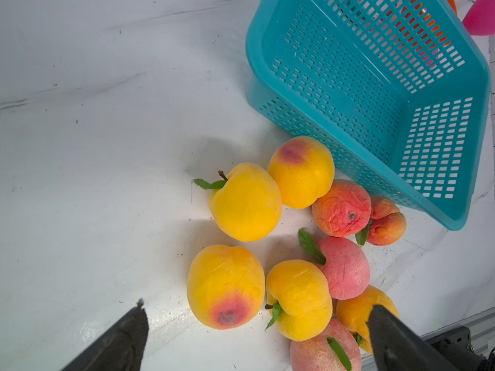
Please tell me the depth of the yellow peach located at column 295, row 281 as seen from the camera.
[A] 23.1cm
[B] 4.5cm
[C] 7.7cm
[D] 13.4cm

A

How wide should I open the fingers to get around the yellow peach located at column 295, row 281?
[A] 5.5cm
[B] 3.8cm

A

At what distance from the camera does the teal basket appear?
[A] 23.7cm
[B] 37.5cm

B

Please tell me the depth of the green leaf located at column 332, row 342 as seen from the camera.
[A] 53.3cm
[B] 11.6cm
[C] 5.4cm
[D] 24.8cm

D

